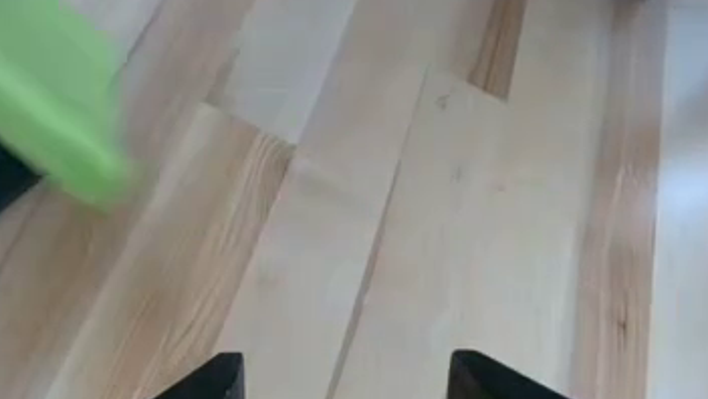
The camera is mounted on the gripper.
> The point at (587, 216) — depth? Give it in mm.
around 322mm
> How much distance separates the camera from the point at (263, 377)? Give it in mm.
around 223mm
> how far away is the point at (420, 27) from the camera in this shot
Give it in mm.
around 345mm
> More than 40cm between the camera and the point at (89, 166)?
no
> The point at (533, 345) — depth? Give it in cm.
around 27.3cm
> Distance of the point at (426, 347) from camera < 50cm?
yes
